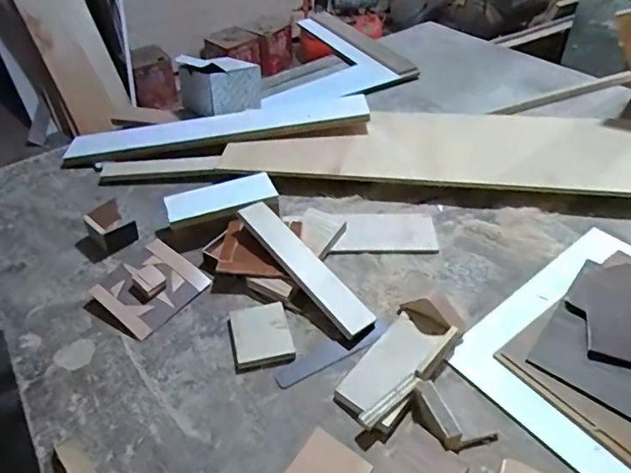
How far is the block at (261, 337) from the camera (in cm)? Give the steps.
Edge pixels: (231, 343), (290, 331)
Actual size ≈ 7.4 cm
Size in the image = √((290 - 231)² + (343 - 331)²) = 60 px
Focal length ≈ 510 px
Distance from the camera = focal length · actual size / size in the image = 510 · 7.4 / 60 = 62.9 cm
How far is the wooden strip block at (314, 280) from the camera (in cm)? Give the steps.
Edge pixels: (246, 206), (364, 331)
Actual size ≈ 23.0 cm
Size in the image = √((364 - 246)² + (331 - 206)²) = 172 px
Distance from the camera = focal length · actual size / size in the image = 510 · 23.0 / 172 = 68.2 cm
